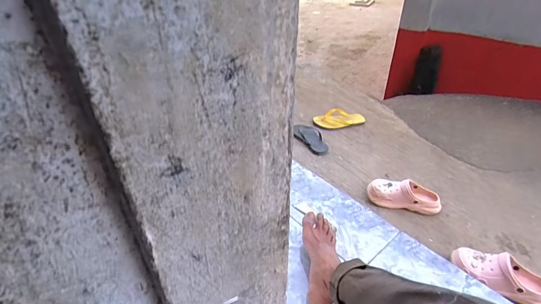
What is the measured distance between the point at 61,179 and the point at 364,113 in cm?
163.7

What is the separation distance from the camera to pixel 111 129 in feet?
0.27

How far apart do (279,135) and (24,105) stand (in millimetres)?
78

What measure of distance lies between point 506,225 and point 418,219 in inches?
11.87

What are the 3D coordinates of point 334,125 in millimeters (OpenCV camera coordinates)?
(289, -120, 1491)

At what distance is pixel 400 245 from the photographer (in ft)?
3.01

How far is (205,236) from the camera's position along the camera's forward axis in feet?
0.41

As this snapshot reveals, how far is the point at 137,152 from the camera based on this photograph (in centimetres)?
9.0

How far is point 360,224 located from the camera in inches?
38.68

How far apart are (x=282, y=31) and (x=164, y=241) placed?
7.9cm

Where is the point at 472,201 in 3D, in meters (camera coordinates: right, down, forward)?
(0.727, 0.178, 1.194)

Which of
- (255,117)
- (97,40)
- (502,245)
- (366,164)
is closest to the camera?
(97,40)

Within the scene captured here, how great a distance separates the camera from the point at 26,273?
9.2 centimetres

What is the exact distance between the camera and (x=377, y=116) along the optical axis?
5.236ft

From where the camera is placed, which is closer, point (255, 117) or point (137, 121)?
point (137, 121)

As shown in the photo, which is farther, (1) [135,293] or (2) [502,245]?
(2) [502,245]

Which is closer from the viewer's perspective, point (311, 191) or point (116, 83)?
point (116, 83)

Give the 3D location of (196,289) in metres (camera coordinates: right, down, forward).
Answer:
(-0.031, 0.057, 0.137)

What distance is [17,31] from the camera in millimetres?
68

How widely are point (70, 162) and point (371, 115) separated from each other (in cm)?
161.8

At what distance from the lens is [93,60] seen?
2.84 inches

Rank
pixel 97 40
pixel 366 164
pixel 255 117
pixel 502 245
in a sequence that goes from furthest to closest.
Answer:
pixel 366 164
pixel 502 245
pixel 255 117
pixel 97 40

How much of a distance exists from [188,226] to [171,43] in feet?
0.21
